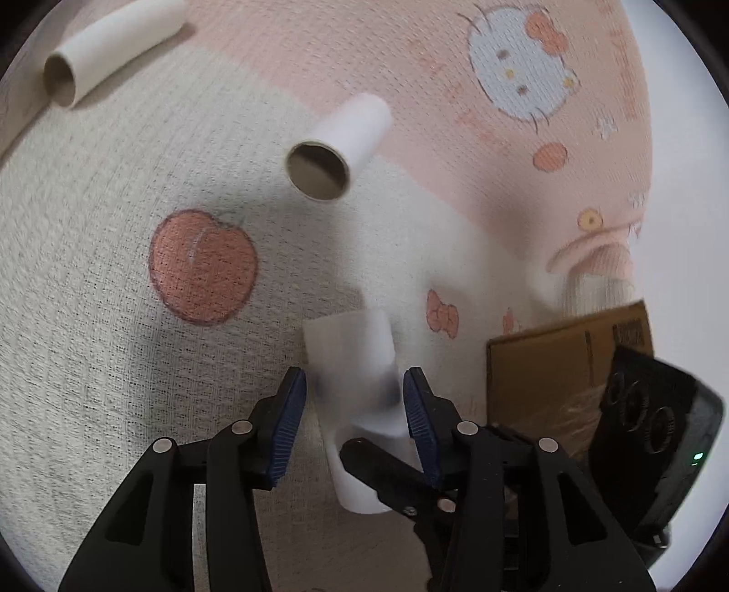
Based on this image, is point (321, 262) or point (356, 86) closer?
point (321, 262)

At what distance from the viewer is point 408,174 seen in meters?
0.248

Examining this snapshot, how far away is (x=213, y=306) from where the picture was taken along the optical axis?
0.360 feet

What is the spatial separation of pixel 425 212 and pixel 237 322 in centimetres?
20.4

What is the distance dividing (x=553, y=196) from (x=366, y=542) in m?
0.534

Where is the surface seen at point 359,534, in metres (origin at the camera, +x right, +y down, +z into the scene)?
(-0.001, 0.140, 0.126)

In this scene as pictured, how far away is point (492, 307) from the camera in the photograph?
32.6 centimetres

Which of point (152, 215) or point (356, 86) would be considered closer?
point (152, 215)

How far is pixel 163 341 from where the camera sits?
9.1cm

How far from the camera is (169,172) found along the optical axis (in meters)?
0.101

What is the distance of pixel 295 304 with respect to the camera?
0.458 feet

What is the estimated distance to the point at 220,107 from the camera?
12.2 centimetres

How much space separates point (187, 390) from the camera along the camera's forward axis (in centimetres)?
9.4

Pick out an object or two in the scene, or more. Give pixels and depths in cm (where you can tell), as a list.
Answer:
- cardboard tube [107, 48]
- brown cardboard box [565, 364]: 21.6 cm

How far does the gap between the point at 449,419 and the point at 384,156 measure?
0.726 ft

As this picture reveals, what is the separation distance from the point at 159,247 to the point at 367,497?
0.146 meters

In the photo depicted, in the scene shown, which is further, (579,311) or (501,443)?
(579,311)

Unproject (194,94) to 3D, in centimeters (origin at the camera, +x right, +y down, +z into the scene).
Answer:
(-9.9, -12.5, 11.0)
